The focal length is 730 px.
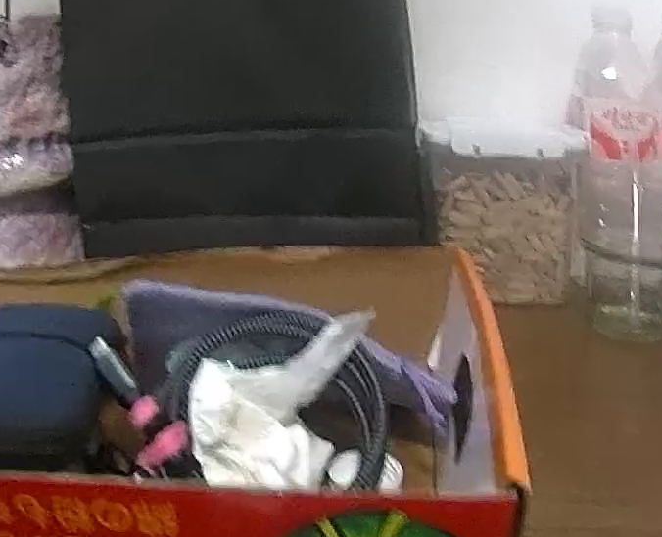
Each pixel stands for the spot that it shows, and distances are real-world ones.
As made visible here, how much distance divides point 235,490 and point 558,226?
0.388m

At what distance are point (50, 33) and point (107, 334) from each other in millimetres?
351

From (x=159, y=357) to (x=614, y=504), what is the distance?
0.677 feet

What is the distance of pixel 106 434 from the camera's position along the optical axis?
0.838 feet

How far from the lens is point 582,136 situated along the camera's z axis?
0.493 m

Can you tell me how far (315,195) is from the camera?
516 millimetres

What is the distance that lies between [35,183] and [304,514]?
18.01 inches

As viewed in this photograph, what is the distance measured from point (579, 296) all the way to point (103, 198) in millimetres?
359

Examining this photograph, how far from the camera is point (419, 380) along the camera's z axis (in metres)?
0.285

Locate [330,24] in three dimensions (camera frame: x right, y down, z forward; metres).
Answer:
(0.005, -0.168, 0.480)

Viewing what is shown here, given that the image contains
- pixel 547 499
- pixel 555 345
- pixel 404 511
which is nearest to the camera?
pixel 404 511

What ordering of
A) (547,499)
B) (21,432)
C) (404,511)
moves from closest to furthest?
1. (404,511)
2. (21,432)
3. (547,499)

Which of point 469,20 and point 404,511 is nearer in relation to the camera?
point 404,511

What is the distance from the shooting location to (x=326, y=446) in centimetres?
26.5

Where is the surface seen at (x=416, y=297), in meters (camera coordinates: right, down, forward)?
(0.046, 0.015, 0.390)

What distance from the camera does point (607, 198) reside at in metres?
0.489

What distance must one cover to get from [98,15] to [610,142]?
38.3cm

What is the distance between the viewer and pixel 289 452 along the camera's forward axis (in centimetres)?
24.9

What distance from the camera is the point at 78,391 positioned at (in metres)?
0.242

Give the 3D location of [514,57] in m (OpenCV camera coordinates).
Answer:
(0.154, -0.180, 0.577)

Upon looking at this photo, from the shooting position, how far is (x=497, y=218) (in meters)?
0.504

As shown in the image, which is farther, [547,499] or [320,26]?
[320,26]
